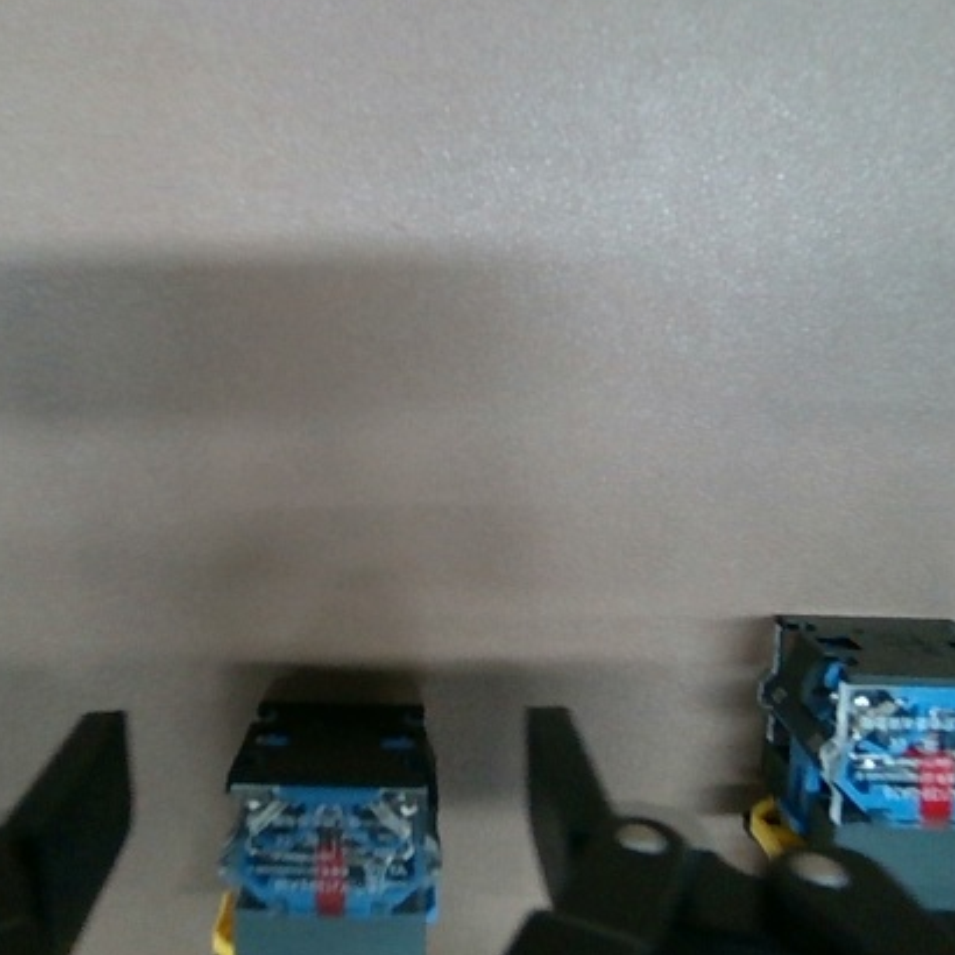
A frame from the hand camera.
* **blue-grey button block position in the image:** (336, 842)
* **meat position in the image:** Meat not visible.
